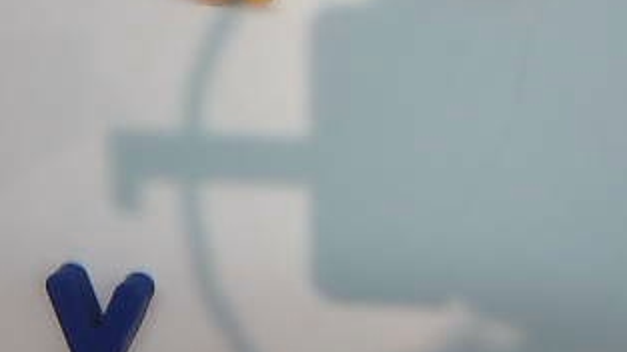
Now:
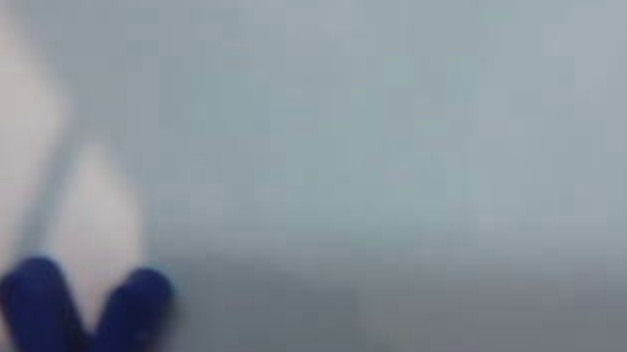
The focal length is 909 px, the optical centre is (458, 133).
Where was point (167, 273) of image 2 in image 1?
[152, 277]
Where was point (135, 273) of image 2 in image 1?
[131, 275]
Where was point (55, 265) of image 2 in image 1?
[82, 269]
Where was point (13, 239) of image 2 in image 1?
[56, 252]
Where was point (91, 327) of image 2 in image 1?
[103, 309]
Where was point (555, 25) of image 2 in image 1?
[384, 138]
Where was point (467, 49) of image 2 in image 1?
[332, 149]
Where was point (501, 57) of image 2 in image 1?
[352, 155]
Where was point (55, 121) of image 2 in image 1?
[84, 182]
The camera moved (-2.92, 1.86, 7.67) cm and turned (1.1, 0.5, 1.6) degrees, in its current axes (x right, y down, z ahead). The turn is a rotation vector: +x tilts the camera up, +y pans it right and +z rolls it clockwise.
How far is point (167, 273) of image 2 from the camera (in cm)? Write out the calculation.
Same point in image 1: (152, 277)
Lens distortion: small
Corrected for the turn = (152, 277) rotated by (-1.1, -0.5, -1.6) degrees = (147, 304)
Parallax in y = 304 - 273 = 31 px
Pixels from centre = 304 - 133 = 171 px
Depth = (focal length * move down - pixels from centre * move ahead) / parallax = (909 * 1.86 - 171 * 7.67) / 31 = (1690.74 - 1311.57) / 31 = 379.17 / 31 = 12.2 cm
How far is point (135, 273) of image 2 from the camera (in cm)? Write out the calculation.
Same point in image 1: (131, 275)
Lens distortion: small
Corrected for the turn = (131, 275) rotated by (-1.1, -0.5, -1.6) degrees = (125, 303)
Parallax in y = 303 - 273 = 30 px
Pixels from centre = 303 - 133 = 170 px
Depth = (focal length * move down - pixels from centre * move ahead) / parallax = (909 * 1.86 - 170 * 7.67) / 30 = (1690.74 - 1303.9) / 30 = 386.84 / 30 = 12.9 cm
